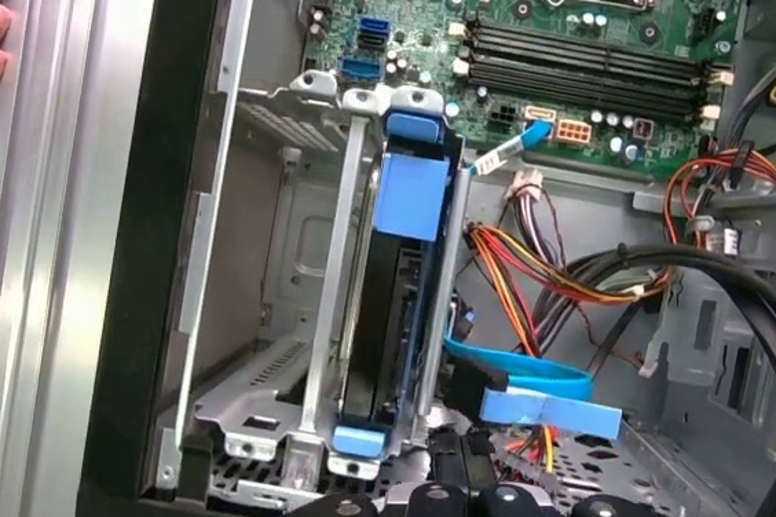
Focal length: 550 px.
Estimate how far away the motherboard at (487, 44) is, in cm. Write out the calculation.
Physical size ≈ 25.0 cm
Opposite edges: (307, 44), (734, 44)
Apparent size = 734 - 307 = 427 px
Distance from the camera = focal length · physical size / apparent size = 550 · 25.0 / 427 = 32.2 cm
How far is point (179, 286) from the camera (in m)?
0.169
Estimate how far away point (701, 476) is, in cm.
26.7
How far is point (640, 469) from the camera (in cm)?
26.1
